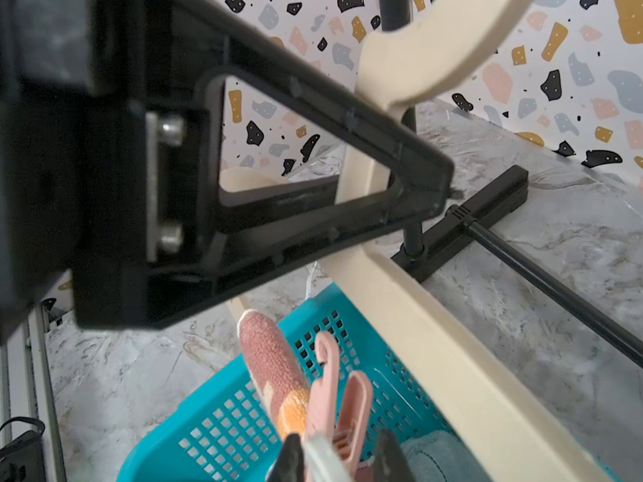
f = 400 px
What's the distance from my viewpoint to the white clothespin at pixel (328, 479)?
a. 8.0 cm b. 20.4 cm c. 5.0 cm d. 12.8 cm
a.

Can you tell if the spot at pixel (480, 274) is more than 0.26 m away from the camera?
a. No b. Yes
b.

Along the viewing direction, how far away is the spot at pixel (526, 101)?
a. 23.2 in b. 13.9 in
a.

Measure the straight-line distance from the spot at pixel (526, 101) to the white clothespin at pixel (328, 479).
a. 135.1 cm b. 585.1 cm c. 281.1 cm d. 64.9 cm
d.

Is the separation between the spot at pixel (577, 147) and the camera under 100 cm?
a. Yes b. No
a.

